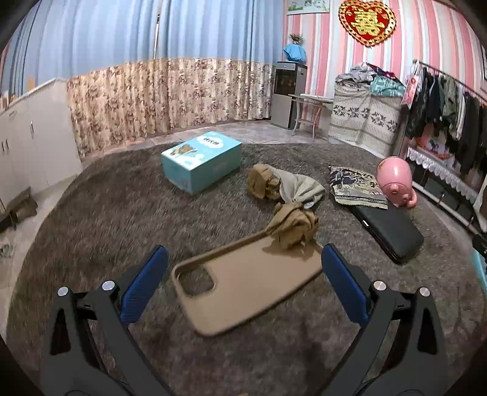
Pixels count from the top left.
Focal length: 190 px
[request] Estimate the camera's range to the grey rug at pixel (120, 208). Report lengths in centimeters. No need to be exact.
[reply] Around 22 centimeters
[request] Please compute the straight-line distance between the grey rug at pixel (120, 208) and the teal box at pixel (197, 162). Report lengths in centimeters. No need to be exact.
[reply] Around 12 centimeters
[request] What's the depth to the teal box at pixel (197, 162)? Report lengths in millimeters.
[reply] Around 239 millimeters
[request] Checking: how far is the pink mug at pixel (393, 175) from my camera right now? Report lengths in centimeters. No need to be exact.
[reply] Around 24 centimeters
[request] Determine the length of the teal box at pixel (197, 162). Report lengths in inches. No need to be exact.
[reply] Around 5 inches
